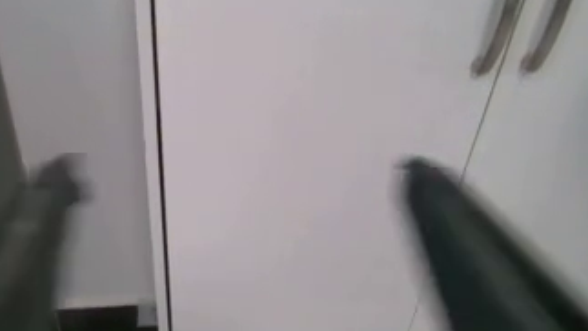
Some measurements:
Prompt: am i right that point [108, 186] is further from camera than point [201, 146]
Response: Yes

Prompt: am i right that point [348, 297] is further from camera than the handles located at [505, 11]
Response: Yes

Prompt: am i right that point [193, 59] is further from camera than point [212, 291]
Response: No

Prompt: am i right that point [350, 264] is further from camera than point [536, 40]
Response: Yes

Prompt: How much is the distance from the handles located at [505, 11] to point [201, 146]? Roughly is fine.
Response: 24 centimeters

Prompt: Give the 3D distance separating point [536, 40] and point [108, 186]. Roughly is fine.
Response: 56 centimeters

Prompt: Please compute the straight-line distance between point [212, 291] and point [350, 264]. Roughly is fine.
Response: 14 centimeters

